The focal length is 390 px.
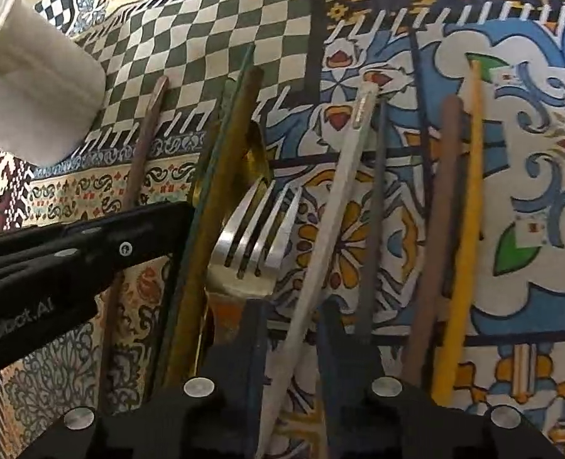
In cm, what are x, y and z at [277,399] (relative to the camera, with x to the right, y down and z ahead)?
(-0.2, 6.1, 12.9)

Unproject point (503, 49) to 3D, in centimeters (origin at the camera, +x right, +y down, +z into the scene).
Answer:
(9.0, -7.2, 12.6)

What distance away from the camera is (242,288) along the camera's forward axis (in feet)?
0.41

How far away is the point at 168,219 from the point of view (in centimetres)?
13.3

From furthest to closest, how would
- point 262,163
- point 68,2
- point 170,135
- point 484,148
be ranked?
point 68,2 → point 170,135 → point 262,163 → point 484,148

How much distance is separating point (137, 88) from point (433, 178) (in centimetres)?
16.7

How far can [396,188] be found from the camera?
0.13 meters

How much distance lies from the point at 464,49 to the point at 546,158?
56 mm

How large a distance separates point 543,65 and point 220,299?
6.02 inches

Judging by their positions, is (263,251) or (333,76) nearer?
(263,251)

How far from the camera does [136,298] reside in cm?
16.6

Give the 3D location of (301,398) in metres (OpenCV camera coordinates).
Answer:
(0.007, 0.059, 0.127)

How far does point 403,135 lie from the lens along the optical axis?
0.440 ft

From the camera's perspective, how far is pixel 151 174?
18.0cm

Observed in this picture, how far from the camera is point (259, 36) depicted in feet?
0.58

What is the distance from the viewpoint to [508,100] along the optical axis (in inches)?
4.77

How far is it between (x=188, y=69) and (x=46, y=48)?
85 millimetres

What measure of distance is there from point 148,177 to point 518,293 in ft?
0.55

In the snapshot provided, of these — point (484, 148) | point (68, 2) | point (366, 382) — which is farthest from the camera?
point (68, 2)

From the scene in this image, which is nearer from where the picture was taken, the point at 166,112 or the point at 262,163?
the point at 262,163

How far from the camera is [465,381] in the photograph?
0.11m

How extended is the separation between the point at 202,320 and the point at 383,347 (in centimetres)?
6.3

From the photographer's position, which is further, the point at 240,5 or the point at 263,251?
the point at 240,5
